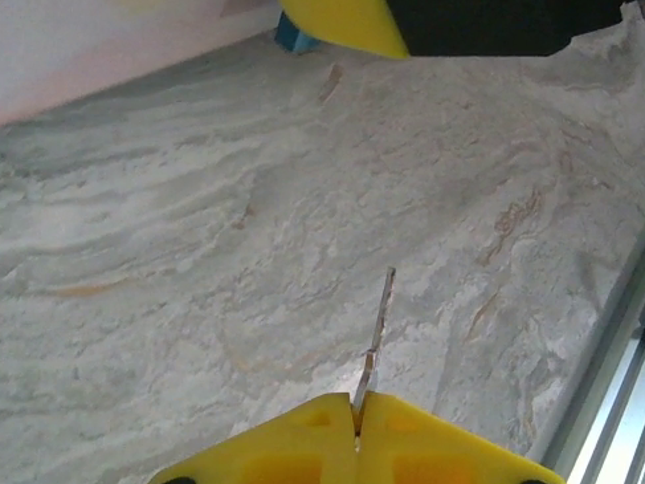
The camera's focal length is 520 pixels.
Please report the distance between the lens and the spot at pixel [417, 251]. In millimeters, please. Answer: 239 millimeters.
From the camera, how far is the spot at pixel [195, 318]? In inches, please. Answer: 7.0 inches.
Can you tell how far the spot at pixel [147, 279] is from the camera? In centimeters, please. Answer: 17.4 centimeters.
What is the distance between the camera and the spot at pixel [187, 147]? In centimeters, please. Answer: 19.2 centimeters.
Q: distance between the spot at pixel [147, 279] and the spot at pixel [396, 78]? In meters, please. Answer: 0.159 meters.
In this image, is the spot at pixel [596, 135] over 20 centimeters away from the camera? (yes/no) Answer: Yes.
